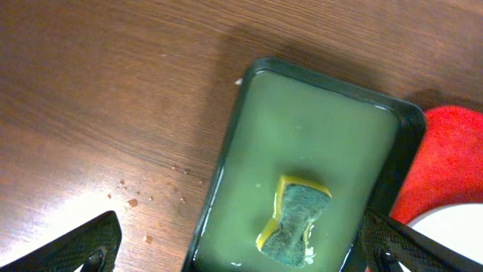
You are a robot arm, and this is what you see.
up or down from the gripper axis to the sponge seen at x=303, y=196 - down
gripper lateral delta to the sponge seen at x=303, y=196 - 0.065 m right
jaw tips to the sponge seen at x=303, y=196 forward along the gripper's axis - 0.136 m
